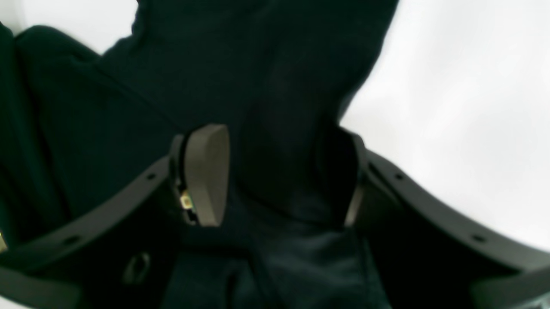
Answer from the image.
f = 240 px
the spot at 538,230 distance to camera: 4.2 inches
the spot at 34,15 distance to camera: 8.1 inches
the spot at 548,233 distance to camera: 4.2 inches
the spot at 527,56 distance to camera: 3.8 inches
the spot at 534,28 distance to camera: 3.6 inches
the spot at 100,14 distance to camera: 7.0 inches
